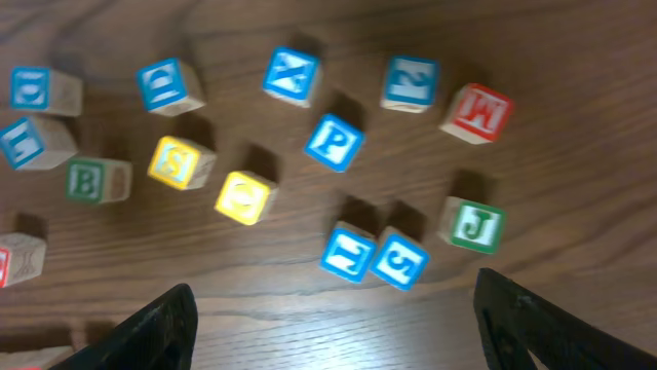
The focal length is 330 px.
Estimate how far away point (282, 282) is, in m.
0.26
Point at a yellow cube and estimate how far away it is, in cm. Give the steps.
Position in the image: (247, 193)
Edge pixels: (222, 187), (267, 207)
Span in pixels = √((267 - 222)² + (207 - 187)²) = 49 px
Real span ≈ 3.4 cm
Distance from the camera = focal length · real span / span in pixels = 330 · 3.4 / 49 = 22.9 cm
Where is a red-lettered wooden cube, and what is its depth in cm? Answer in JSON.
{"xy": [479, 109], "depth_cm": 21.3}
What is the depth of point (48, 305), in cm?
28.3
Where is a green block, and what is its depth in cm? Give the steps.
Position in the image: (477, 225)
Edge pixels: (454, 221), (501, 233)
Span in pixels = √((501 - 454)² + (233 - 221)²) = 49 px
Real span ≈ 3.1 cm
Distance from the camera = focal length · real span / span in pixels = 330 · 3.1 / 49 = 20.9 cm
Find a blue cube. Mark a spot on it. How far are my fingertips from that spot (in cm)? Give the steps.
Where the fingertips would meet: at (324, 305), depth ≈ 9.5 cm
Blue cube: at (336, 140), depth ≈ 22.3 cm
Forward = object depth - fingertip depth = 22.3 - 9.5 = 12.8 cm
Right of the fingertips ≈ 0.8 cm
Down from the fingertips ≈ -6.4 cm
Total distance = √(forward² + right² + down²) = √(12.8² + 0.8² + (-6.4)²) = 14.3 cm
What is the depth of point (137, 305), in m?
0.28
